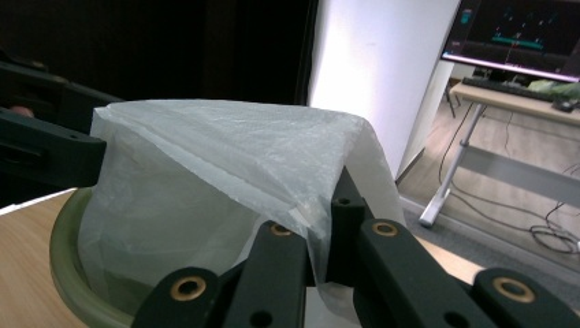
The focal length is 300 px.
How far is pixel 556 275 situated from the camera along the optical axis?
1.42m

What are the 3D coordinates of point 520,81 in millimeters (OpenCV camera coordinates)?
(1171, -417, 1495)

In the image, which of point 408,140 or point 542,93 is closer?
point 542,93

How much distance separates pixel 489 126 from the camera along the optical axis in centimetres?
345.2

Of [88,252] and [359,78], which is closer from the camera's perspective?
[88,252]

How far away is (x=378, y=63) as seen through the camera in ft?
5.50

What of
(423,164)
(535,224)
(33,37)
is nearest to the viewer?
(33,37)

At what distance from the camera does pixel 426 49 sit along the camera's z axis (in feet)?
5.05

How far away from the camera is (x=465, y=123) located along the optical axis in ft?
11.08

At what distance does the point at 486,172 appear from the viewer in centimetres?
167.7

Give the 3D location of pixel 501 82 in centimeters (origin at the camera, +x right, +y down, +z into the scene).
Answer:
(108.5, -41.4, 151.0)

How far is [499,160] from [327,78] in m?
1.08

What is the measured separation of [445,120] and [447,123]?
0.10 m

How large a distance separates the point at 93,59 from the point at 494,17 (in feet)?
5.78

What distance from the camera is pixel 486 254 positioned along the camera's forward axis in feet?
4.89

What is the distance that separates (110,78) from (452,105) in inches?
163.01

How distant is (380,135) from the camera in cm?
182.4
